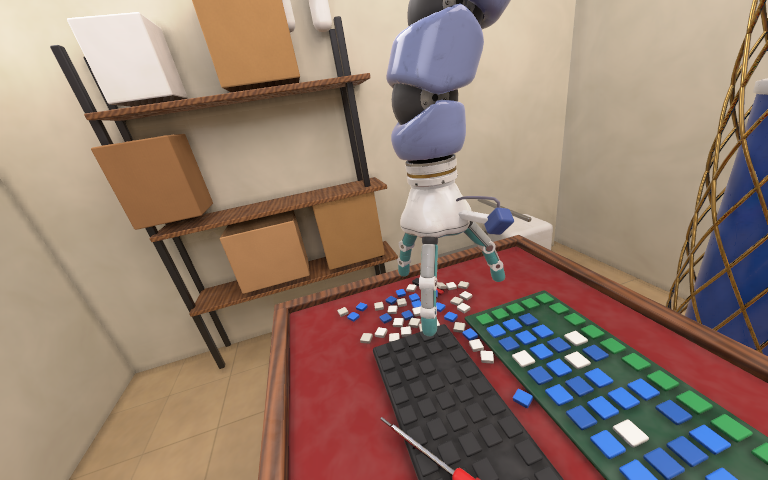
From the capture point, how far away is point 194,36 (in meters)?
1.38

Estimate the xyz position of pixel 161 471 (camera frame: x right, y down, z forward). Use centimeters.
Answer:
(-97.9, 101.8, 129.3)

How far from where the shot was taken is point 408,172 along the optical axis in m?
0.34

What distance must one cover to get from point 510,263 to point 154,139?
155.6 cm

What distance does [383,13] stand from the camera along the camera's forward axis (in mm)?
1565

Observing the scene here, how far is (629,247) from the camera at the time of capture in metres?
1.97

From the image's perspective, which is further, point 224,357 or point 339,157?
point 224,357

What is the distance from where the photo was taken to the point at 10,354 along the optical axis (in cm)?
122.5

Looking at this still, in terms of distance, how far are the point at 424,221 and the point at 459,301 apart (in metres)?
0.58

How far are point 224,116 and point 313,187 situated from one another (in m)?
0.57

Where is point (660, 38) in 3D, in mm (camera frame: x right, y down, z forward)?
(1446, -1054, 1537)

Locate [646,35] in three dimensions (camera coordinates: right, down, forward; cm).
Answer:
(142.0, -110.7, 159.0)

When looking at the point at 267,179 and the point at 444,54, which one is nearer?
the point at 444,54

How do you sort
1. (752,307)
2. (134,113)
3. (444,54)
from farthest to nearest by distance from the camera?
(134,113), (752,307), (444,54)

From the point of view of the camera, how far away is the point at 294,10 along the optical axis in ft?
4.77

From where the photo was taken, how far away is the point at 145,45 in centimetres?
119.2

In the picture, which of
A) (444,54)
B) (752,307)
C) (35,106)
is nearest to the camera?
(444,54)

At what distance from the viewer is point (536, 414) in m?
0.54

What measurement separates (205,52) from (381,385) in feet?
5.51

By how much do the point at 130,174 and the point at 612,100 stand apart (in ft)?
8.78

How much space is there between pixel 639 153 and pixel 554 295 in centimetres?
156.7

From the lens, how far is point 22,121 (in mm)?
1322
